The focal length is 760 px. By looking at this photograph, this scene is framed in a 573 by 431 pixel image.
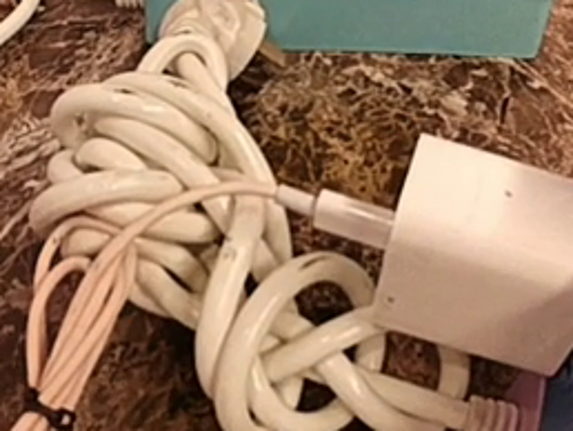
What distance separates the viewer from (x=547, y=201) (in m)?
0.135

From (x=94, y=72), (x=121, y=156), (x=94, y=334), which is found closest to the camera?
(x=94, y=334)

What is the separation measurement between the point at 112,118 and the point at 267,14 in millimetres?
100

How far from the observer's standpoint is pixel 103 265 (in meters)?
0.154

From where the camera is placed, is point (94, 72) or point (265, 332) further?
point (94, 72)

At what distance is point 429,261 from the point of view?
0.138 meters

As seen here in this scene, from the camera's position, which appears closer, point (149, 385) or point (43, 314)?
point (43, 314)

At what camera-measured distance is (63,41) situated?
27.9cm

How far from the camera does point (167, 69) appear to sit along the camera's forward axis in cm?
21.1

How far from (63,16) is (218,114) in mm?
132

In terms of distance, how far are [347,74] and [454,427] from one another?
0.144 m

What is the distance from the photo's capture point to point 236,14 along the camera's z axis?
24.6 cm

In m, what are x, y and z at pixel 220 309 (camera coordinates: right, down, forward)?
(-0.014, 0.020, 0.162)

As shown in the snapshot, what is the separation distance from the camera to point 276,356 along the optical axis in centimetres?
17.2

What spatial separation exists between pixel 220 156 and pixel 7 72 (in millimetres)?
115

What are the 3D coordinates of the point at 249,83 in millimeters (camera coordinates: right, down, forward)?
(-13, -47, 269)

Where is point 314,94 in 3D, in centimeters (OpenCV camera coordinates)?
(1.0, -4.3, 26.8)

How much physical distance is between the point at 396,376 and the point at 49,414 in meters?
0.093

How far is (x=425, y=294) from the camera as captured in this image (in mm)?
145

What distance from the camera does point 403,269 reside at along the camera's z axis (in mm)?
142

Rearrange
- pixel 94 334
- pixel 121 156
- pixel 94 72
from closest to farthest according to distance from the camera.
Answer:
pixel 94 334, pixel 121 156, pixel 94 72

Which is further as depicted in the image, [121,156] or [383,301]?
[121,156]
